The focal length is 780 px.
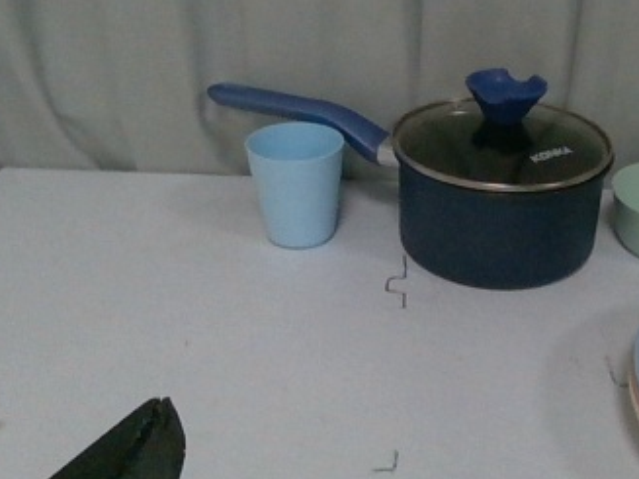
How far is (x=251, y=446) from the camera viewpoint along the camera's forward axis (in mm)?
453

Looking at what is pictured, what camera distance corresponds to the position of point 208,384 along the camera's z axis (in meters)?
0.51

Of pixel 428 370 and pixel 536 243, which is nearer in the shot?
pixel 428 370

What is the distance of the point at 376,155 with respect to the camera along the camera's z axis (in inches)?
25.08

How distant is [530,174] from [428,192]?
7.4cm

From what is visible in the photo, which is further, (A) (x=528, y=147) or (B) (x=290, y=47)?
(B) (x=290, y=47)

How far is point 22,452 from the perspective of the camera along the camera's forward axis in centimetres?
46.4

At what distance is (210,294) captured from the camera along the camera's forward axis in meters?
0.59

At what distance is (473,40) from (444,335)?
0.26 m

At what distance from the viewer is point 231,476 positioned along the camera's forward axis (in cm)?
43.4

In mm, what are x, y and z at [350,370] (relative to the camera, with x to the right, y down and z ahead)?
(21, 85, 507)

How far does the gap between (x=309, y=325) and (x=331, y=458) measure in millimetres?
130

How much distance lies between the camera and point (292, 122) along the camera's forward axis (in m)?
0.67

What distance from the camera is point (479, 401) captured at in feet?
1.55

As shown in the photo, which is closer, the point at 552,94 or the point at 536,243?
the point at 536,243

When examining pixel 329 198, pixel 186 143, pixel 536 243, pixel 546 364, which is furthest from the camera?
pixel 186 143

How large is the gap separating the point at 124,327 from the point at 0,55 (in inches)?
11.64

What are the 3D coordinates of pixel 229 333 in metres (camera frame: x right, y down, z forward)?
(-0.061, 0.065, 0.550)

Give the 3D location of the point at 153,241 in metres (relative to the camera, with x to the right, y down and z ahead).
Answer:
(-0.136, 0.002, 0.668)

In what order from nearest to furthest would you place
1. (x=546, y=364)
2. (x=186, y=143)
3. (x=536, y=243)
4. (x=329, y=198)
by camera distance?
(x=546, y=364) → (x=536, y=243) → (x=329, y=198) → (x=186, y=143)

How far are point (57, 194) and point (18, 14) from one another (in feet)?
0.53

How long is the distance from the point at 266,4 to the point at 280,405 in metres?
0.33

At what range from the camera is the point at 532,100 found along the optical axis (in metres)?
0.57
